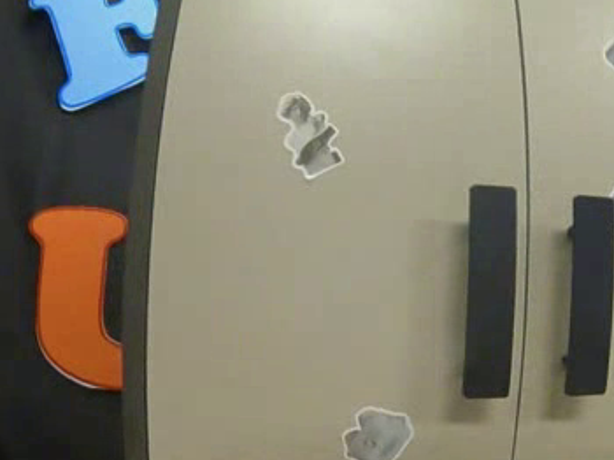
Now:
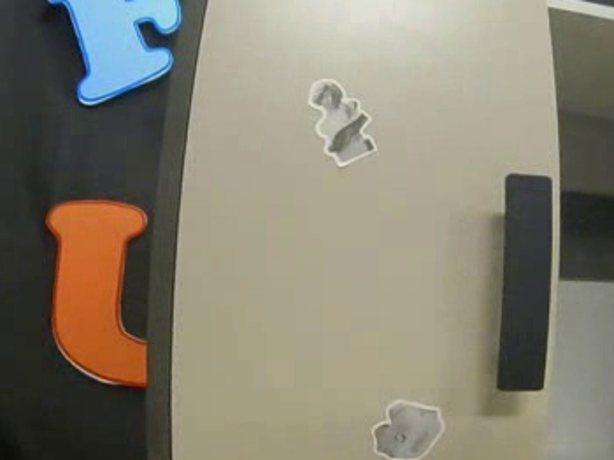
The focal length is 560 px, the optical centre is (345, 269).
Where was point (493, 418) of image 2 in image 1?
[460, 425]
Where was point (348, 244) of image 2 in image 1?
[316, 254]
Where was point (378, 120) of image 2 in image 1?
[345, 132]
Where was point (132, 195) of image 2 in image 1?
[112, 201]
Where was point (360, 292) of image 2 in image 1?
[328, 300]
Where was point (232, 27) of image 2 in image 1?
[203, 39]
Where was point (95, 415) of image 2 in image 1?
[77, 418]
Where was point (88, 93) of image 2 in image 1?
[69, 99]
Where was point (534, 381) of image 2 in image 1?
[499, 388]
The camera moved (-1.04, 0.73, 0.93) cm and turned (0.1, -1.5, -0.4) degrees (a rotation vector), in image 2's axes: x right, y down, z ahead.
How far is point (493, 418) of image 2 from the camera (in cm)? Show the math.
Match in image 1: (460, 425)
Lens distortion: too large to triangulate
Estimated depth ≈ 34.5 cm
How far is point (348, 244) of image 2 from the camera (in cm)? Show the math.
Match in image 1: (316, 254)
Lens distortion: small
With the camera's turn undone = (316, 254) rotated by (-0.1, 1.5, 0.4) degrees = (331, 255)
Parallax in x = 331 - 348 = -17 px
Pixels from centre = 331 - 345 = -14 px
Depth = (focal length × move right - pixels from centre × move ahead) / parallax = (560 × (-1.04) - (-14) × 0.93) / (-17) = (-582.4 - (-13.02)) / (-17) = -569.38 / (-17) = 33.5 cm
